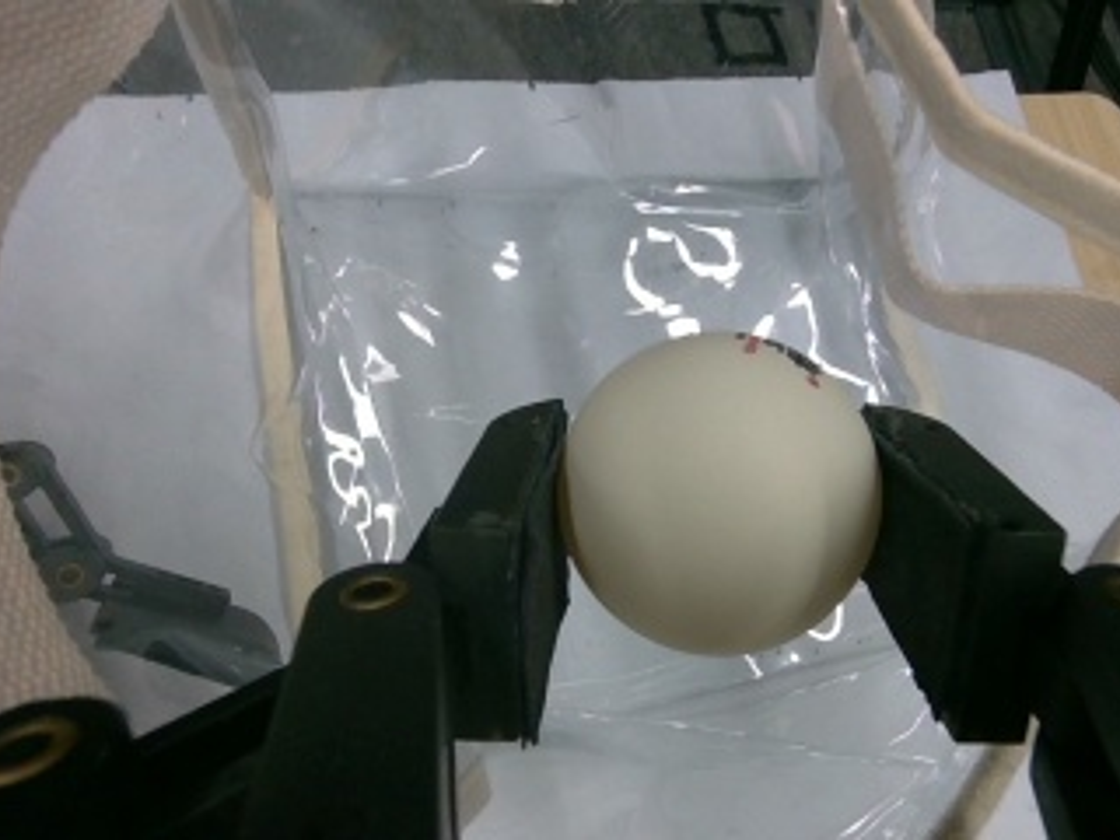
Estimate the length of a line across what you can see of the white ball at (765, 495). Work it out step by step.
Actual size ≈ 3.6 cm
Edge pixels: (561, 495), (880, 495)
Size in pixels = 880 - 561 = 319 px
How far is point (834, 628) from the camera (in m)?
0.285
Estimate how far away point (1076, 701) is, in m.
0.065
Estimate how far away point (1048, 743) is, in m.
0.069
